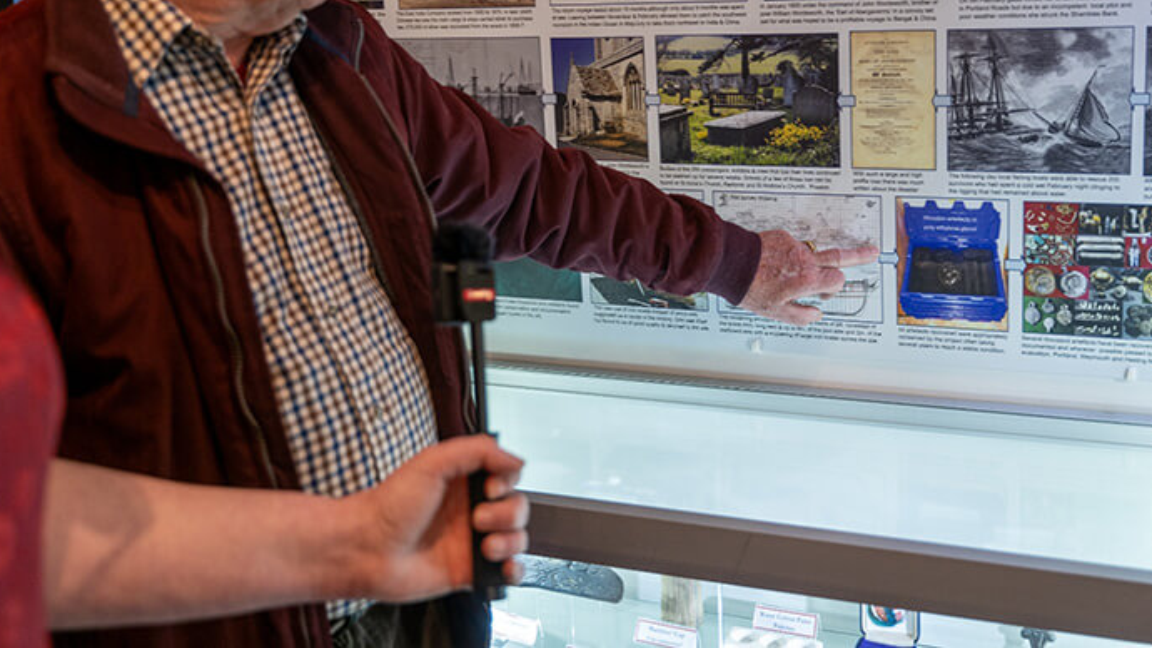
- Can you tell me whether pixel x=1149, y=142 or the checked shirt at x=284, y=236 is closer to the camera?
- the checked shirt at x=284, y=236
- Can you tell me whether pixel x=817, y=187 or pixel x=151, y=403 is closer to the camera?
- pixel x=151, y=403
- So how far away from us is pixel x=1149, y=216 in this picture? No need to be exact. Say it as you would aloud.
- one hundred fifty-eight centimetres
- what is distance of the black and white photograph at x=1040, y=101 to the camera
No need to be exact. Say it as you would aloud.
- one hundred fifty-nine centimetres
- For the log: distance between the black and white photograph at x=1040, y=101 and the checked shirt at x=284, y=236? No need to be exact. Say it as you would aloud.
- sixty-nine centimetres
